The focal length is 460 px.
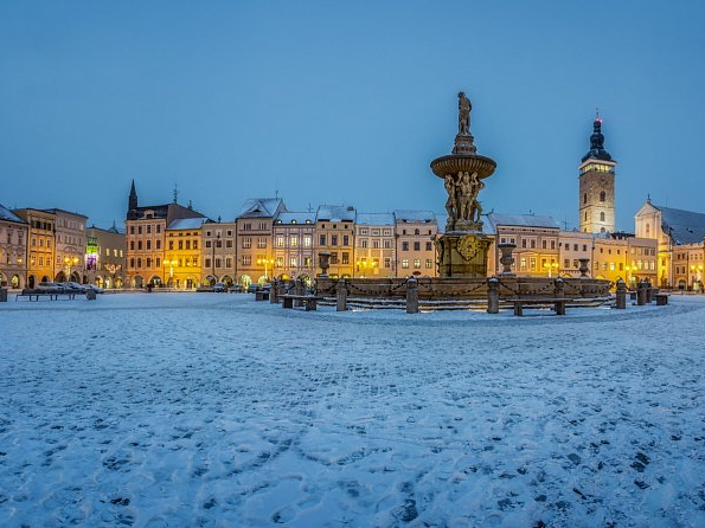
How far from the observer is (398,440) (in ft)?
13.5

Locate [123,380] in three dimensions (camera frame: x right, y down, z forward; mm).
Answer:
(-3230, 1653, 6662)

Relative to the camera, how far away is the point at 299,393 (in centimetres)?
583

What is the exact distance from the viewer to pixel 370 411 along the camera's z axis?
5.04 meters

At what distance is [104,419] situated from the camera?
4.84m

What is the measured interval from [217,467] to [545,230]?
73.7 m

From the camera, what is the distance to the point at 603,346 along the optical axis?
379 inches

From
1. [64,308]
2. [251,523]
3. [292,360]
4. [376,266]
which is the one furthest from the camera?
[376,266]

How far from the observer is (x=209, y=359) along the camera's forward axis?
8374 millimetres

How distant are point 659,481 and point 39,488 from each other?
4.41 m

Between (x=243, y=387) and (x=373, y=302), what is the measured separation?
14.1 m

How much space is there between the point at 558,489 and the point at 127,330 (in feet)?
40.9

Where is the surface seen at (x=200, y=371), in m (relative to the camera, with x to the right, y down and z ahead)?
(-2.36, 1.68, 7.32)

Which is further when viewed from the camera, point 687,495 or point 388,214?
point 388,214

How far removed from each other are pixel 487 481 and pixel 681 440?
2111 millimetres

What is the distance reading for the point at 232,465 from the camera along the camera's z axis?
143 inches

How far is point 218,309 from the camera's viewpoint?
22033 millimetres

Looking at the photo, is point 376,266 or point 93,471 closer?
point 93,471

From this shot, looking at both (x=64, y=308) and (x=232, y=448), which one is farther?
(x=64, y=308)

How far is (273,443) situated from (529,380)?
3.90 metres

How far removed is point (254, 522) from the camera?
2.84 metres

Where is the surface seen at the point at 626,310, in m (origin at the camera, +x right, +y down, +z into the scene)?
(12.02, 2.06, 20.02)

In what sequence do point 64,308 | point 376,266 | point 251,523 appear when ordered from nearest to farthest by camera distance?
point 251,523 < point 64,308 < point 376,266
